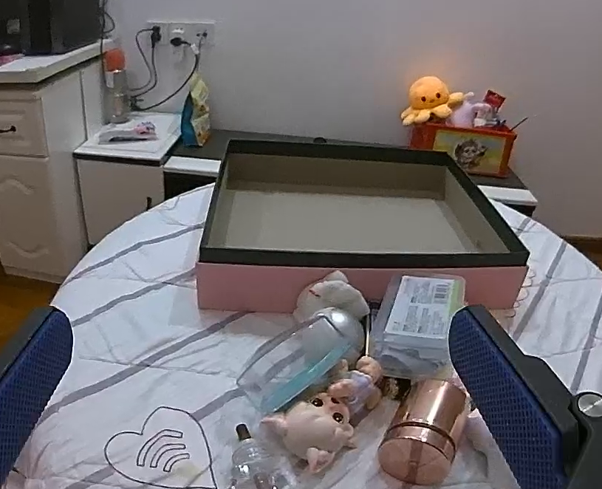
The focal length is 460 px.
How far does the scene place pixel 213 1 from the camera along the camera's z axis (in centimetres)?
138.1

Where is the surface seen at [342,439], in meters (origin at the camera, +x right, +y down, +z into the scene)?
(0.026, 0.116, 0.252)

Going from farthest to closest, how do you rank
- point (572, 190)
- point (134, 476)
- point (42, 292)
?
point (572, 190) → point (42, 292) → point (134, 476)

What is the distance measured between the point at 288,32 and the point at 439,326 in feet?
4.557

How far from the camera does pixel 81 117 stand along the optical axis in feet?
4.246

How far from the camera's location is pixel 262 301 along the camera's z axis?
0.367 meters

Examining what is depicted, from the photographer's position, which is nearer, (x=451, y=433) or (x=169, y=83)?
(x=451, y=433)

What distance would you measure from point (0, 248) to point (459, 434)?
1555 millimetres

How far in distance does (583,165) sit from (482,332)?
1964 mm

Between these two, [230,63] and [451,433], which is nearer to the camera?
[451,433]

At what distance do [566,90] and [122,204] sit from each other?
1690 millimetres

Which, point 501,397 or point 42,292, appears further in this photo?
point 42,292

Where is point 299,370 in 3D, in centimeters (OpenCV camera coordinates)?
(0.0, 7.8, 27.4)

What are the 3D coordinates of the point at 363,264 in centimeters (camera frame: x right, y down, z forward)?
(4.9, 1.6, 35.6)

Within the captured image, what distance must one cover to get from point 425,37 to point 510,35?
333mm

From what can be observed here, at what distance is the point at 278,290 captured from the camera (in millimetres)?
362

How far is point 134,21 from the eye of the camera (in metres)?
1.416

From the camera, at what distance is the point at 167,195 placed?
1376mm

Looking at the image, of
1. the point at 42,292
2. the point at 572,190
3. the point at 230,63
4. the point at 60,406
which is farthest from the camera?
the point at 572,190

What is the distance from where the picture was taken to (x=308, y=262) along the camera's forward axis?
35.2cm

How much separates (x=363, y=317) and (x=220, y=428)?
0.136 meters

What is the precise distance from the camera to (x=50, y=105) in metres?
1.098

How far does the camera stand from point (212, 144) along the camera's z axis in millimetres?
1485
